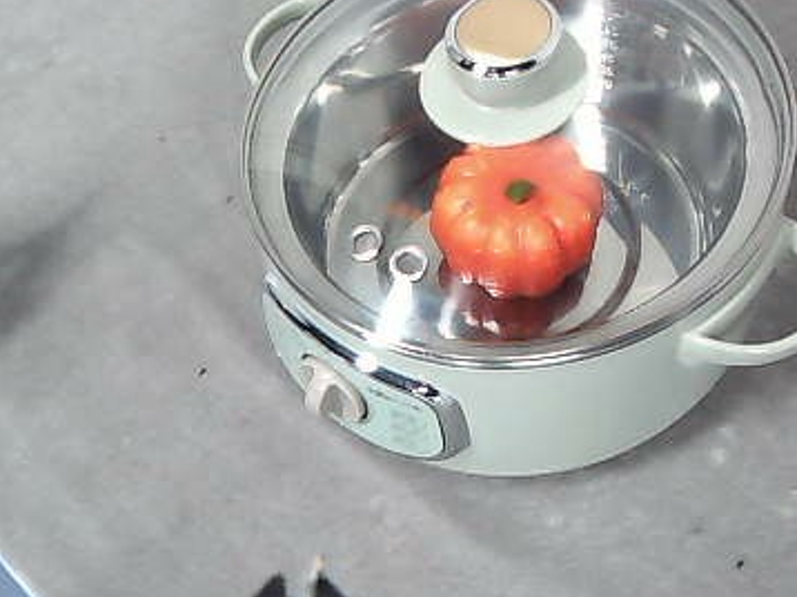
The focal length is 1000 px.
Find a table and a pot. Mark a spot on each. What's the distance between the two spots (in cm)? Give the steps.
Table: pixel (123, 210), depth ≈ 64.4 cm
Pot: pixel (546, 422), depth ≈ 43.4 cm
Difference across the image ≈ 25.7 cm
Depth difference = 64.4 − 43.4 = 21.0 cm
Straight-line distance = √(difference across the image² + depth difference²) = √(25.7² + 21.0²) = 33.2 cm
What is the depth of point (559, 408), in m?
0.425
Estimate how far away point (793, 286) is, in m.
0.537
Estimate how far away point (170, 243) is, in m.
0.626
